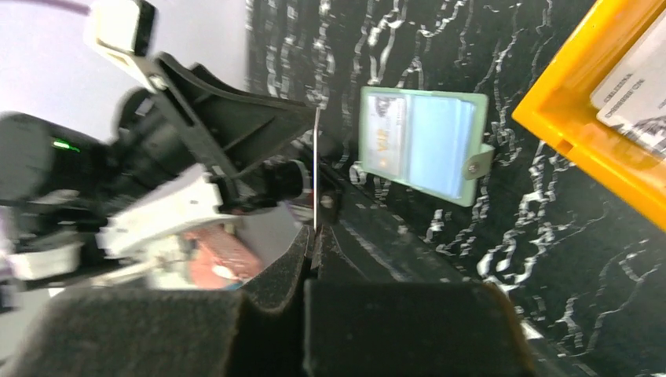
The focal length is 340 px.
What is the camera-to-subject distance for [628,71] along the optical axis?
0.19 meters

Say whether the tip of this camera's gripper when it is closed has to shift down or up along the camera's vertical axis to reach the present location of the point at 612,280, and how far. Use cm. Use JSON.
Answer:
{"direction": "down", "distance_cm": 4.7}

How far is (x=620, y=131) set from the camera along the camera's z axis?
0.20m

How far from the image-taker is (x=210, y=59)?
682 mm

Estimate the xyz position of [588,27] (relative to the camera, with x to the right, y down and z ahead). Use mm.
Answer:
(124, -80, 164)

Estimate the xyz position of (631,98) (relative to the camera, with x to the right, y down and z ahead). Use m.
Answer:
(0.172, -0.054, 0.194)

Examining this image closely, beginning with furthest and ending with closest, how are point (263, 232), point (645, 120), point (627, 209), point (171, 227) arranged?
point (263, 232) > point (171, 227) > point (627, 209) > point (645, 120)

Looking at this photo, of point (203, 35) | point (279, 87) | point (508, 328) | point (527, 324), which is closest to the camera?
point (508, 328)

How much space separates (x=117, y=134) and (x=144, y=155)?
3.2cm

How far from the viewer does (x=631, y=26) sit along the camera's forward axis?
0.18 m

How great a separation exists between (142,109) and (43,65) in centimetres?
41.9

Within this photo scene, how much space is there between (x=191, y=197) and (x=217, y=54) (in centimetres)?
35.4

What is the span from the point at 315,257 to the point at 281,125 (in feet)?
0.60

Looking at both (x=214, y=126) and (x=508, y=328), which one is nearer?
(x=508, y=328)

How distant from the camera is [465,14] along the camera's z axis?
29.3cm

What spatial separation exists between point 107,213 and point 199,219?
18.7 centimetres

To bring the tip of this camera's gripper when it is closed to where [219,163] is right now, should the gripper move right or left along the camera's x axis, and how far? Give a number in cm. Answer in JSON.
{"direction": "left", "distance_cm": 7.7}

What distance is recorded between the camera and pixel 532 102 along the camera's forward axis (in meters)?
0.19

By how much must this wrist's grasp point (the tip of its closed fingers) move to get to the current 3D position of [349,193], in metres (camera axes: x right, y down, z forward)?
(0.030, -0.015, 0.339)

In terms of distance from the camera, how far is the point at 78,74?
1.861ft

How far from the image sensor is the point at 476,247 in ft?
1.09

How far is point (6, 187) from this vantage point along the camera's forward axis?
20.8 cm

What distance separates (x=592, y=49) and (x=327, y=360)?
211 mm

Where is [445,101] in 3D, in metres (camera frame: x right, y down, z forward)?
(0.106, -0.085, 0.320)

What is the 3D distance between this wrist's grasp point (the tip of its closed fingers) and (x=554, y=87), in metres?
0.15

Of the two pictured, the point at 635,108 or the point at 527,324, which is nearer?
the point at 635,108

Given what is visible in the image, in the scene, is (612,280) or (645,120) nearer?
(645,120)
